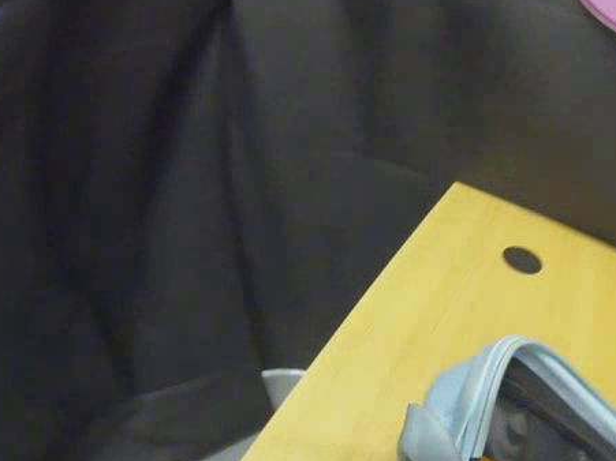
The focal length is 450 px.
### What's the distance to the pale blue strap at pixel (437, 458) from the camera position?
11 cm

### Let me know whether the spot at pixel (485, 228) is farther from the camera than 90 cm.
No

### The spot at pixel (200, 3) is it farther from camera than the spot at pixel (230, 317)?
No

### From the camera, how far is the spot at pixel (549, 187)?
54 cm

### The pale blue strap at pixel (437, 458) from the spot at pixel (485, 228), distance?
49 cm

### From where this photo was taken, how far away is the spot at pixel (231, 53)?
59 cm

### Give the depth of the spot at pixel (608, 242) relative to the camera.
53 cm

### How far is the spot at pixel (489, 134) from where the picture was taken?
55 cm

